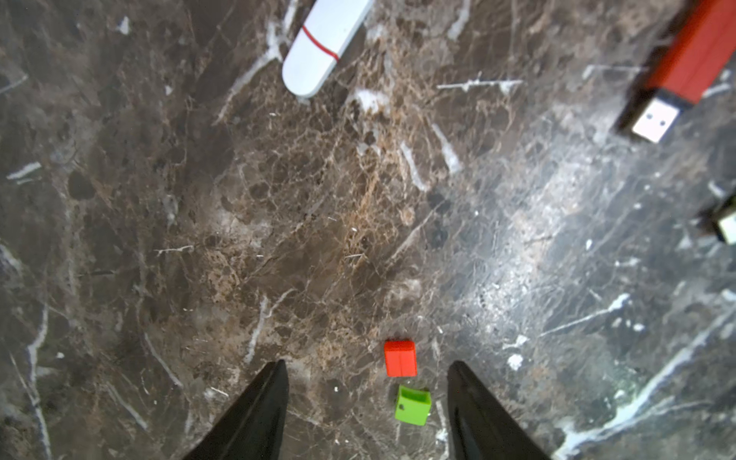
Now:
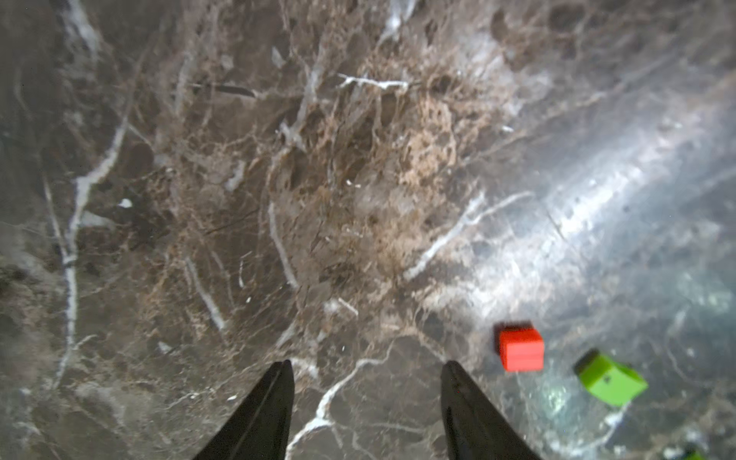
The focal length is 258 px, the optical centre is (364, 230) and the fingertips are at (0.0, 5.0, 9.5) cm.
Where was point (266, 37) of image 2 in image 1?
[108, 240]
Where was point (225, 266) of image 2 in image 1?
[133, 381]
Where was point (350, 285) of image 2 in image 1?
[214, 375]
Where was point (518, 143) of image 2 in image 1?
[270, 262]
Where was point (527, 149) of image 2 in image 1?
[277, 264]
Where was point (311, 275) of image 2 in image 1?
[187, 375]
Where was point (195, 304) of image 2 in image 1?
[123, 414]
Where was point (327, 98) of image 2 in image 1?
[153, 264]
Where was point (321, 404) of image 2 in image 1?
out of view
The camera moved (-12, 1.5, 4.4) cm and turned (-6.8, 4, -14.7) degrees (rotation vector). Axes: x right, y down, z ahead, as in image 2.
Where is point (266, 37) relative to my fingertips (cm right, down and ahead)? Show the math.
Match in image 1: (108, 240)
Lens distortion: small
With the camera's turn undone = (108, 240) rotated by (6.8, -4, 14.7) degrees = (75, 135)
Disparity in x = 75 - 266 = -191 px
Pixels from centre = 75 - 364 = -289 px
Depth = (focal length × move right - pixels from centre × move ahead) / disparity = (258 × (-12) - (-289) × 4.4) / (-191) = (-3096 - (-1271.6)) / (-191) = -1824.4 / (-191) = 9.6 cm
Right of the camera ≈ -3.6 cm
Down from the camera ≈ -6.7 cm
Offset = (right, down, depth) - fingertips = (-3.6, -6.7, 9.6) - (0.0, 5.0, 9.5) = (-3.6, -11.7, 0.1) cm
Would the fingertips close on that exact spot? no
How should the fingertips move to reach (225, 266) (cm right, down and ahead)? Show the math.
Match in image 1: (133, 381)
Lens distortion: small
With the camera's turn undone = (133, 381) rotated by (6.8, -4, 14.7) degrees = (82, 286)
Disparity in x = 82 - 225 = -143 px
Pixels from centre = 82 - 364 = -282 px
Depth = (focal length × move right - pixels from centre × move ahead) / disparity = (258 × (-12) - (-282) × 4.4) / (-143) = (-3096 - (-1240.8)) / (-143) = -1855.2 / (-143) = 13.0 cm
Right of the camera = (x - centre x) × depth / focal length = (225 - 364) × 13.0 / 258 = -7.0 cm
Down from the camera = (y - centre y) × depth / focal length = (266 - 230) × 13.0 / 258 = 1.8 cm
Offset = (right, down, depth) - fingertips = (-7.0, 1.8, 13.0) - (0.0, 5.0, 9.5) = (-7.0, -3.2, 3.5) cm
Would the fingertips close on that exact spot? no
